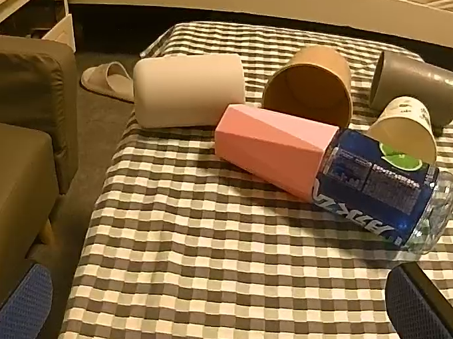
After the wrist spins the camera 180 degrees about its viewing axis, where does the grey cup near <419, 86> appear, left or right?
left
Going to the tan cup near <309, 86> after the printed paper cup near <406, 129>, would the gripper head left or right?
left
If this photo were flipped upside down, would the pink faceted cup near <273, 149> appear above the grey cup near <419, 86>?
yes
Would lifting the grey cup near <419, 86> straight up in the picture leave it on the right side of the image?
yes
Which side of the pink faceted cup near <273, 149>, left or right, should a spoon go if it must sit between the pink faceted cup near <273, 149> and the white cup near <189, 91> in the picture?
left
If the pink faceted cup near <273, 149> is towed to the left on screen, is it being pulled toward the white cup near <189, 91>?
yes
